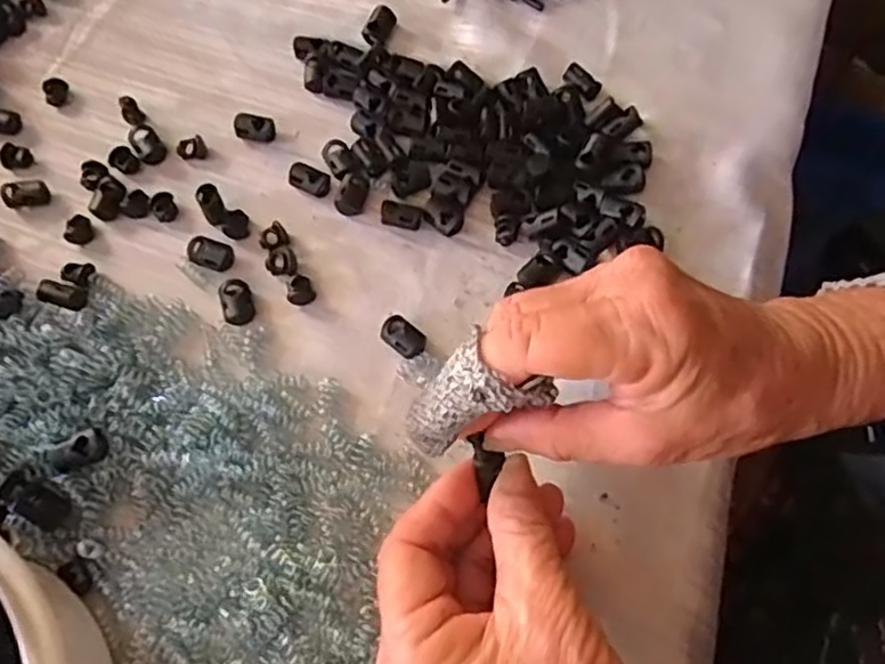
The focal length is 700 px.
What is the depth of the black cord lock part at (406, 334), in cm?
31.8
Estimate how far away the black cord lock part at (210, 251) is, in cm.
33.4
